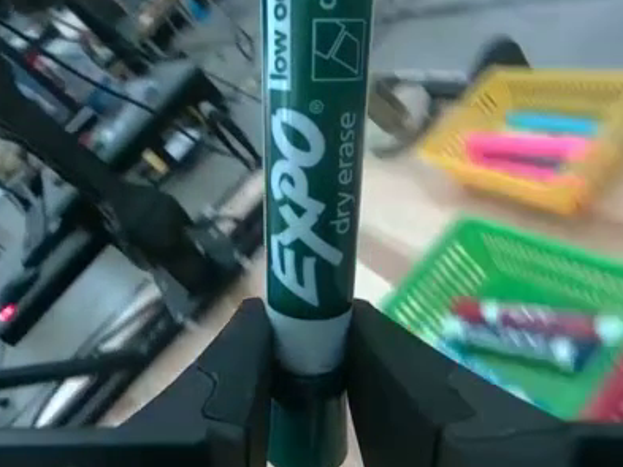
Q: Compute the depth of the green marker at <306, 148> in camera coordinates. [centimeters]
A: 7.7 centimeters or so.
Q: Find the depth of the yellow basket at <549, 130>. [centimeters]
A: 46.1 centimeters.
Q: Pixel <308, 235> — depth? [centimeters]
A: Estimated at 8.2 centimeters.
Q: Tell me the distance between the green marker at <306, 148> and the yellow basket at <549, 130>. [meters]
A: About 0.440 meters apart.
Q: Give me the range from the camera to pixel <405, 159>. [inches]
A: I'd estimate 23.7 inches.
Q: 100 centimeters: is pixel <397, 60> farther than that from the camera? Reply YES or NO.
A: YES.
